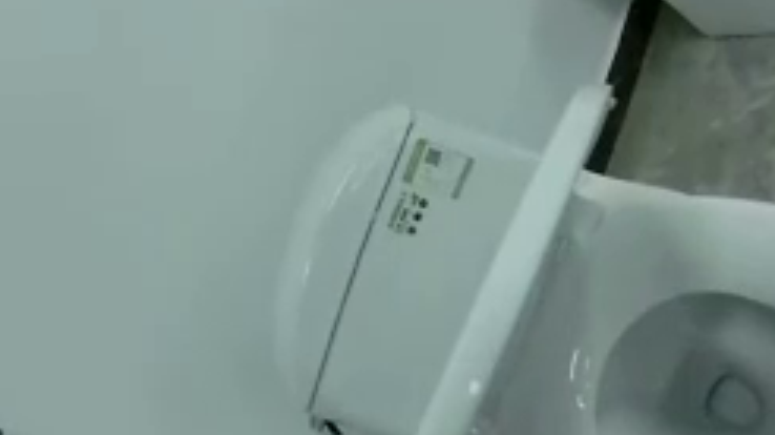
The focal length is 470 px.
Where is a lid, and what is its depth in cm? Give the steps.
Pixel: (335, 219)
Edges: (281, 369), (375, 112)
Apparent span = √((375 - 281)² + (369 - 112)²) = 274 px
Physical span ≈ 32.4 cm
Depth = focal length × physical span / apparent span = 470 × 32.4 / 274 = 55.6 cm
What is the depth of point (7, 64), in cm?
56.3
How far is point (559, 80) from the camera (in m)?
0.93
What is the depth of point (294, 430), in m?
0.89
